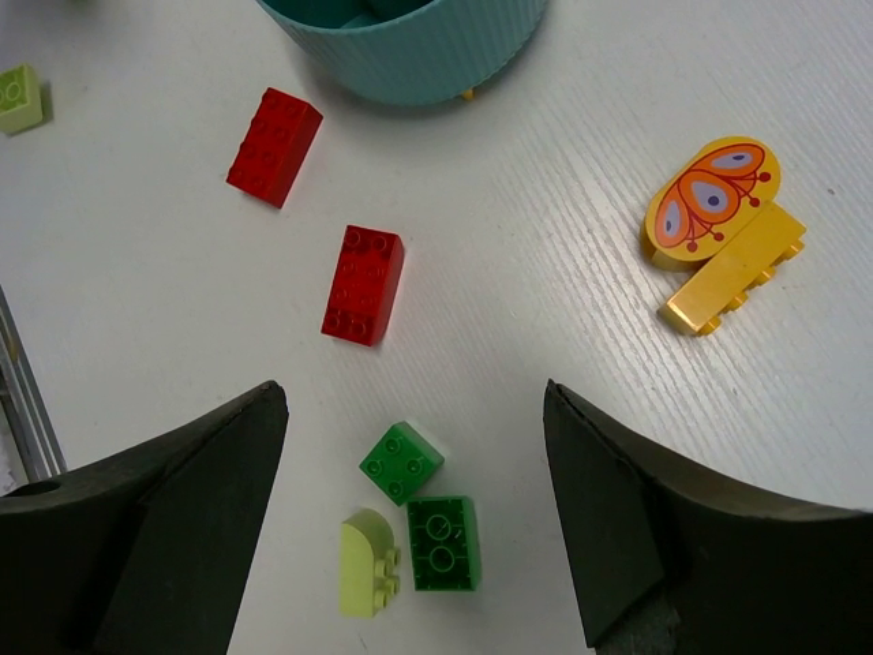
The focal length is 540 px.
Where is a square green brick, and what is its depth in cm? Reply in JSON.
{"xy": [25, 109], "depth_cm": 37.7}
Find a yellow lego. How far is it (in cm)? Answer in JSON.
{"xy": [368, 553], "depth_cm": 27.5}
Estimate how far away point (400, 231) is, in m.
0.312
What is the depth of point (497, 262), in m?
0.296
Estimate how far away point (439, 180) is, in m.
0.307
